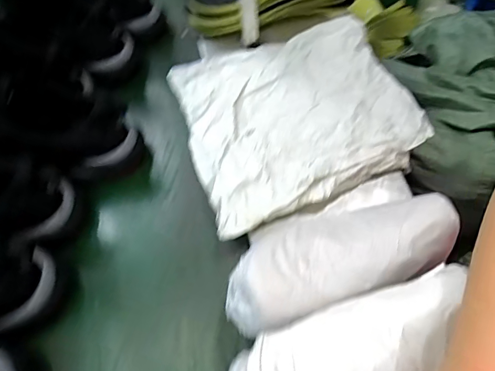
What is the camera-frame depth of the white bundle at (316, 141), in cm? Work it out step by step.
Edges: (196, 176), (415, 99)
Physical size parallel to the image plane ≈ 35.2 cm
Apparent size = √((415 - 196)² + (176 - 99)²) = 232 px
Focal length ≈ 410 px
Distance from the camera = focal length · physical size / apparent size = 410 · 35.2 / 232 = 62.2 cm
